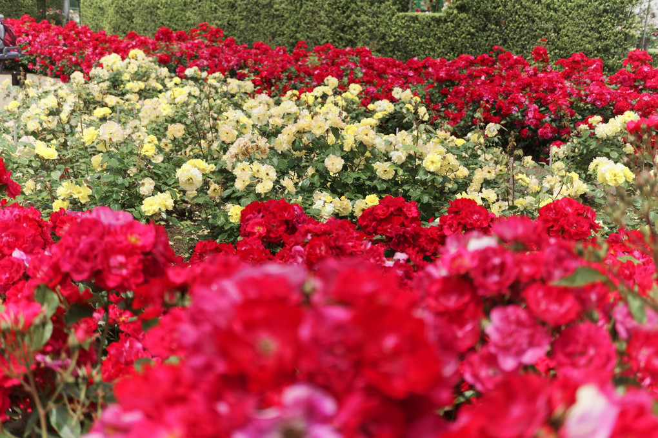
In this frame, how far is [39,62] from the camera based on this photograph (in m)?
9.45

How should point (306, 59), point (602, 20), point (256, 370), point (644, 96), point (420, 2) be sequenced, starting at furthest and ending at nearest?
point (420, 2)
point (602, 20)
point (306, 59)
point (644, 96)
point (256, 370)

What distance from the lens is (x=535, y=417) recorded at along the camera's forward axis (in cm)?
51

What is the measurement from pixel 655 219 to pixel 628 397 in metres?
2.18

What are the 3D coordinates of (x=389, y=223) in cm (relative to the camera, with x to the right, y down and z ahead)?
(22, 2, 189)

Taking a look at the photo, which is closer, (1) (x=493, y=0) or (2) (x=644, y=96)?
(2) (x=644, y=96)

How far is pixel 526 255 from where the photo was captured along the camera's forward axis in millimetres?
869

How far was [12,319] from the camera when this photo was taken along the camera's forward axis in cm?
88

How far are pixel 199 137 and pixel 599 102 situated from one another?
141 inches

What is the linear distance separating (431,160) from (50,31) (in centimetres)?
985

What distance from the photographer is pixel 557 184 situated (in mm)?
2982

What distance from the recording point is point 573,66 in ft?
17.1

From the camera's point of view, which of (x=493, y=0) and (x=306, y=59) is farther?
(x=493, y=0)

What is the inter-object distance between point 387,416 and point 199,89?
424cm

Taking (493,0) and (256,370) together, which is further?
(493,0)

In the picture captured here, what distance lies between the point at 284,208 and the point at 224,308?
4.49 ft

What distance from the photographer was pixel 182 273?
839mm

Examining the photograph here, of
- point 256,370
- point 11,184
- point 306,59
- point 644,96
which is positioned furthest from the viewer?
point 306,59

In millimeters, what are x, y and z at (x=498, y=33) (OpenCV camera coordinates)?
(2790, -3050, 8648)

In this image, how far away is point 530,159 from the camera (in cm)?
343

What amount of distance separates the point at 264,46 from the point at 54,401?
22.2 ft

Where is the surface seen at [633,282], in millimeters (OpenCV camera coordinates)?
(608, 128, 1054)

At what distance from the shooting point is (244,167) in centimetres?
263
